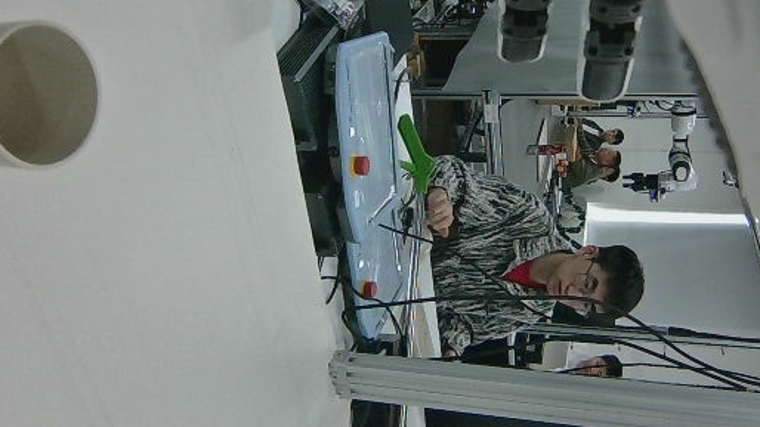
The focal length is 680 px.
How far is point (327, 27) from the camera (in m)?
1.008
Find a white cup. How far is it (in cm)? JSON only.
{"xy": [40, 90], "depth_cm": 38.9}
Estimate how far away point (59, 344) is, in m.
0.502
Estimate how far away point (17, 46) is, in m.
0.369
